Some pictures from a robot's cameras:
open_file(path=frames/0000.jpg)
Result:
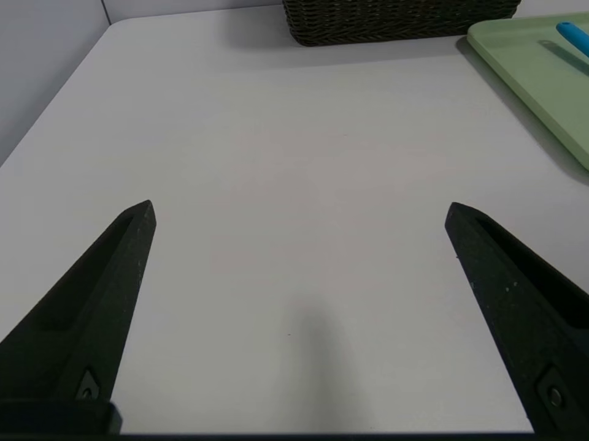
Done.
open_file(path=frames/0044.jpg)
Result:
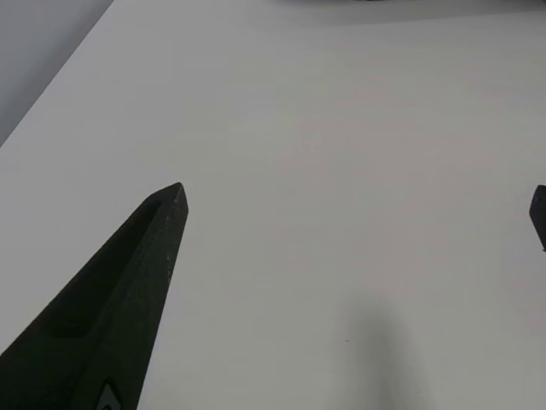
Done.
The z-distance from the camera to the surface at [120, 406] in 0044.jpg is 8.1 cm.
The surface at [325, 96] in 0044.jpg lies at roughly 32.7 cm from the camera.
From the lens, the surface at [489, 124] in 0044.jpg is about 27.8 cm away.
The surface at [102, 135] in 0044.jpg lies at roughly 33.4 cm from the camera.
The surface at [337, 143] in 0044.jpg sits 28.8 cm from the camera.
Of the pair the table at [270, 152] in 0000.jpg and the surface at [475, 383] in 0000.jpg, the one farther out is the table at [270, 152] in 0000.jpg.
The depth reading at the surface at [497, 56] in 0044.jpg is 33.1 cm.
